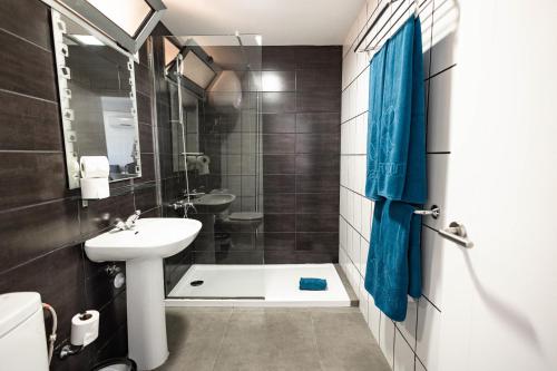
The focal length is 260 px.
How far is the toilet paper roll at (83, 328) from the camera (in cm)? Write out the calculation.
Opposite edges: (85, 311), (85, 346)
Physical size ≈ 16.4 cm
Size in the image = 346 - 311 = 35 px
Depth = focal length × physical size / size in the image = 260 × 16.4 / 35 = 121.8 cm
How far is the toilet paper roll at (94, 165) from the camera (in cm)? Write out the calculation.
Opposite edges: (79, 167), (109, 167)
Physical size ≈ 15.5 cm
Size in the image = 109 - 79 = 30 px
Depth = focal length × physical size / size in the image = 260 × 15.5 / 30 = 134.3 cm
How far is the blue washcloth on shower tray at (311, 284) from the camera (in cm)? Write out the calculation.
Opposite edges: (298, 283), (327, 283)
Physical size ≈ 26.8 cm
Size in the image = 327 - 298 = 29 px
Depth = focal length × physical size / size in the image = 260 × 26.8 / 29 = 240.3 cm
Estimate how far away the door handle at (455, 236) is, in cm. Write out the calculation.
Opposite edges: (438, 229), (472, 246)
Physical size ≈ 12.5 cm
Size in the image = √((472 - 438)² + (246 - 229)²) = 38 px
Depth = focal length × physical size / size in the image = 260 × 12.5 / 38 = 85.5 cm
